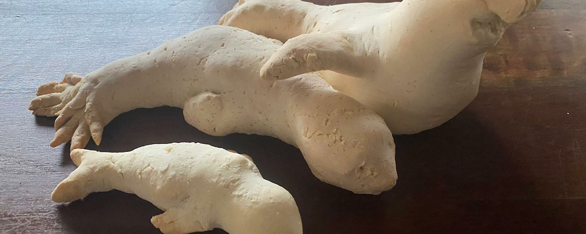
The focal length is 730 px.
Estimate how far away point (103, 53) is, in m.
0.442
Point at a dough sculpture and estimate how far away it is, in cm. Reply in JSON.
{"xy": [231, 104], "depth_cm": 37.0}
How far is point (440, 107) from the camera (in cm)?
35.4
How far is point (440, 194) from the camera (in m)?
0.359
